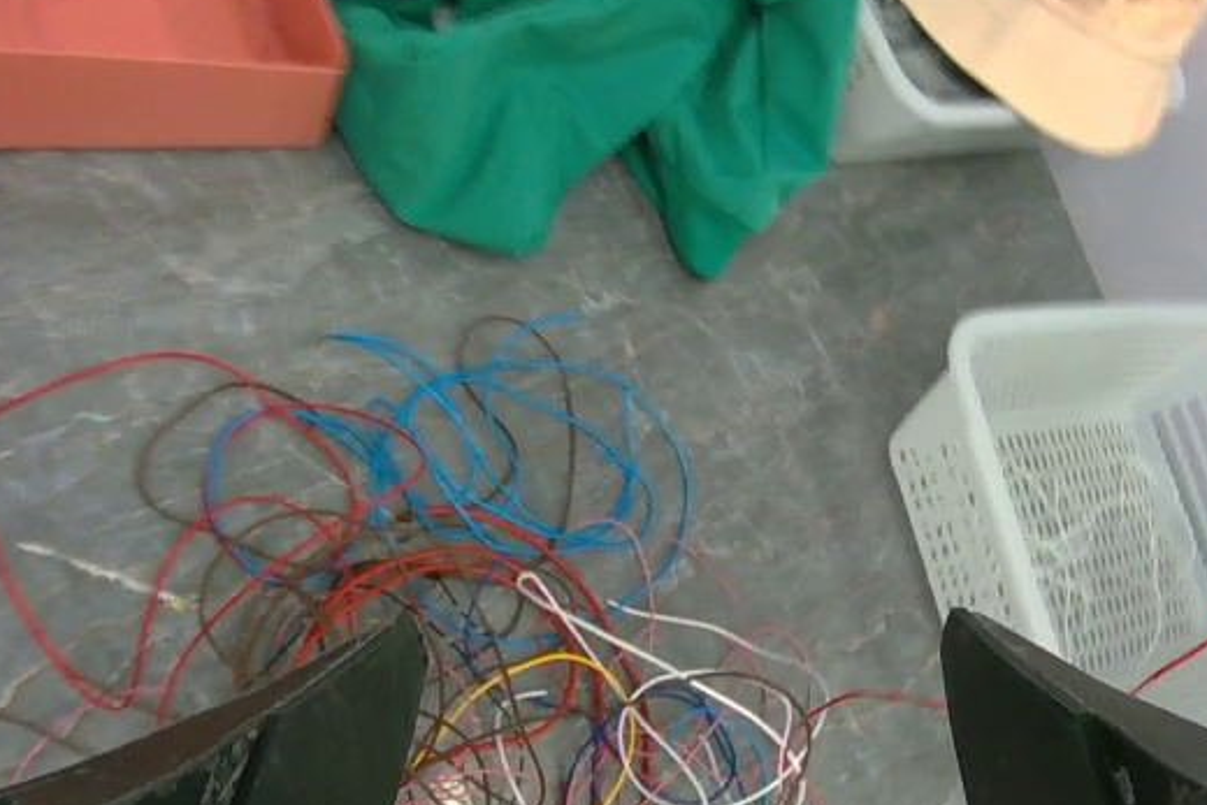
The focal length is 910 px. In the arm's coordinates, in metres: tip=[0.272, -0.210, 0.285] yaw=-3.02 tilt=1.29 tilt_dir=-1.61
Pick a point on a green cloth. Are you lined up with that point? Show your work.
Green cloth: at (690, 70)
Going straight down, the gripper lands at: (367, 779)
Offset right in the picture ≈ 0.109 m
Offset up in the picture ≈ 0.367 m
Picture right, in the arm's axes = (cos(yaw), sin(yaw)) = (cos(-3.02), sin(-3.02)) = (-0.993, -0.121)
Picture up, in the arm's axes = (-sin(yaw), cos(yaw)) = (0.121, -0.993)
Move = offset right × picture right + offset up × picture up = 0.109 × (-0.993, -0.121) + 0.367 × (0.121, -0.993) = (-0.064, -0.378) m
Target = tip + move = (0.272, -0.210) + (-0.064, -0.378) = (0.208, -0.588) m
Distance to move = √((-0.064)² + (-0.378)²) = 0.383 m
Lined up (within 0.02 m)? 0.383 ≥ 0.02, so no
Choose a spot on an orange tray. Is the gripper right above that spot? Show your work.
Orange tray: at (56, 56)
Going straight down, the gripper lands at: (367, 779)
Offset right in the picture ≈ -0.154 m
Offset up in the picture ≈ 0.246 m
Picture right, in the arm's axes = (cos(yaw), sin(yaw)) = (cos(-3.02), sin(-3.02)) = (-0.993, -0.121)
Picture up, in the arm's axes = (-sin(yaw), cos(yaw)) = (0.121, -0.993)
Move = offset right × picture right + offset up × picture up = -0.154 × (-0.993, -0.121) + 0.246 × (0.121, -0.993) = (0.183, -0.226) m
Target = tip + move = (0.272, -0.210) + (0.183, -0.226) = (0.455, -0.436) m
Distance to move = √(0.183² + (-0.226)²) = 0.291 m
Lined up (within 0.02 m)? 0.291 ≥ 0.02, so no
